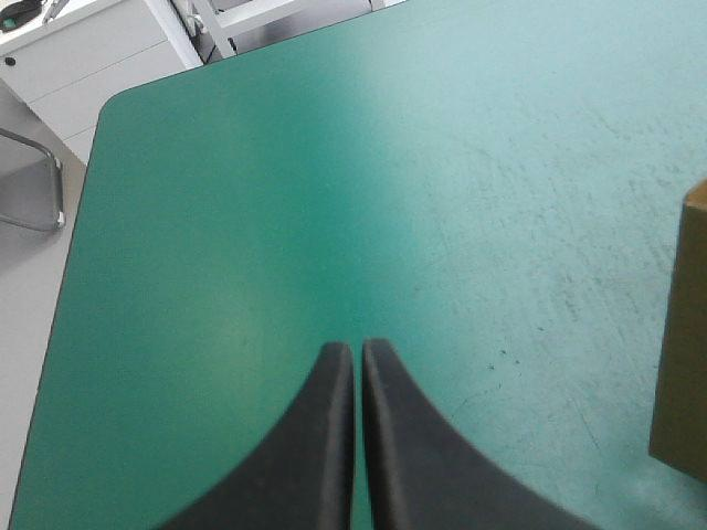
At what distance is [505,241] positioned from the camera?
1.390 ft

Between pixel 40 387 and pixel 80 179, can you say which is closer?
pixel 40 387

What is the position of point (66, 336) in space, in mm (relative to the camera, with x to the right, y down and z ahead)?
(-250, 87, 487)

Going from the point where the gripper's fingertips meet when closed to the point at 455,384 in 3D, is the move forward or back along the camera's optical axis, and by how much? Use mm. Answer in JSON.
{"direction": "forward", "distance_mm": 251}

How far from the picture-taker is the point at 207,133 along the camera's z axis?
23.49 inches

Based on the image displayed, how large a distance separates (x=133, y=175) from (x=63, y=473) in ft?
0.988

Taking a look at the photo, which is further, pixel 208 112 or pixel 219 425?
pixel 208 112

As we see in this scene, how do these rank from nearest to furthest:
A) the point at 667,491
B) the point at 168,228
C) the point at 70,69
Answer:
the point at 667,491, the point at 168,228, the point at 70,69

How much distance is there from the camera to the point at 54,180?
2065 mm

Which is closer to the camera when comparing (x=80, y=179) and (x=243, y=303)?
(x=243, y=303)

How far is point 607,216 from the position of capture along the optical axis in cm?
41.2

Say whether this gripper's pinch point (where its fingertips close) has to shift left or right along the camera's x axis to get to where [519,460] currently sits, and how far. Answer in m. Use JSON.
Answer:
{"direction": "right", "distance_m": 0.102}

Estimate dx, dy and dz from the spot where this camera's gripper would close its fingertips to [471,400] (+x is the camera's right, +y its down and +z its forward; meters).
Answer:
(0.079, 0.076, 0.243)

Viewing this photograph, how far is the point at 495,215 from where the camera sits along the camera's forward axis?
0.439 metres

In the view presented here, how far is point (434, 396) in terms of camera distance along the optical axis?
1.217 ft

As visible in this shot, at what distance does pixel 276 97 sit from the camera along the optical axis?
23.58 inches

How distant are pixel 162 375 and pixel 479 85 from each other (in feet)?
1.265

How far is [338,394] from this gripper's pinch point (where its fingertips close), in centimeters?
2.9

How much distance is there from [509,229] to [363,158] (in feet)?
0.511

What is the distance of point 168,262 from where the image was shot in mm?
505

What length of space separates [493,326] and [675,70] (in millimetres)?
285

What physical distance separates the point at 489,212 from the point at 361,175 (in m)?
0.124

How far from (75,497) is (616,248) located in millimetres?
431

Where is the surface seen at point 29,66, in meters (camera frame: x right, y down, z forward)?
(-0.830, -0.445, 1.432)

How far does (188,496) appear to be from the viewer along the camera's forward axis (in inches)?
14.91

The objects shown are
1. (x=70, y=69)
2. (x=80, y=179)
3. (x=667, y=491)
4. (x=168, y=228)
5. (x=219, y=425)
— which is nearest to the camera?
(x=667, y=491)

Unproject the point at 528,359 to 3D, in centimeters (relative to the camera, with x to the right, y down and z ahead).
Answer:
(12.0, 8.2, 36.8)
